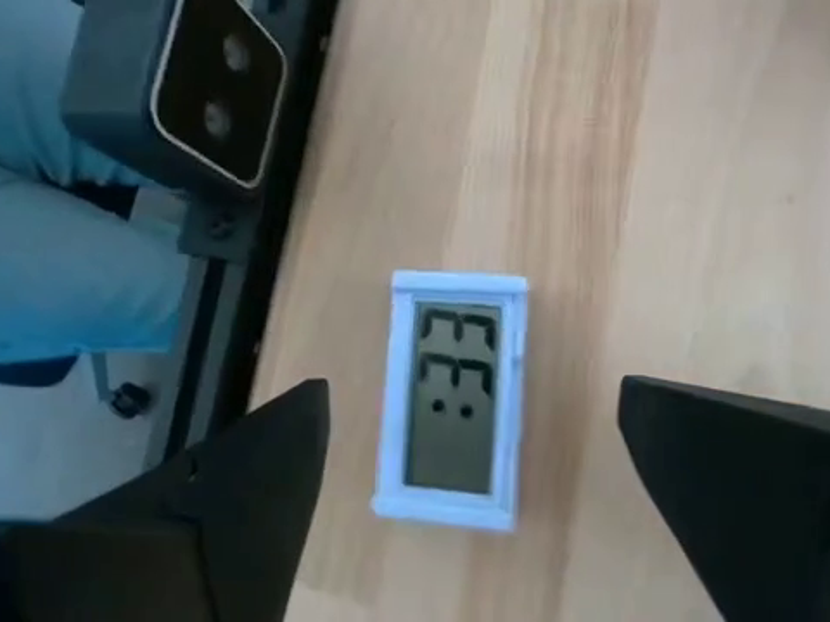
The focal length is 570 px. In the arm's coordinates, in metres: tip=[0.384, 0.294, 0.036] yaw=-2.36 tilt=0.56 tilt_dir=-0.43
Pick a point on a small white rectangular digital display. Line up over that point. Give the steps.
Small white rectangular digital display: pixel (455, 396)
Where the gripper would land: (499, 402)
Error right in the picture ~ -0.011 m
Error up in the picture ~ 0.001 m
Picture right, in the arm's axes = (cos(yaw), sin(yaw)) = (cos(-2.36), sin(-2.36)) = (-0.710, -0.704)
Picture up, in the arm's axes = (-sin(yaw), cos(yaw)) = (0.704, -0.710)
Move = error right * picture right + error up * picture up = -0.011 * (-0.710, -0.704) + 0.001 * (0.704, -0.710) = (0.009, 0.007) m
Goal = tip + move = (0.384, 0.294) + (0.009, 0.007) = (0.393, 0.301) m
Distance to move = sqrt(0.009**2 + 0.007**2) = 0.011 m
Lined up before moving (within 0.02 m)? 0.011 < 0.02, so yes
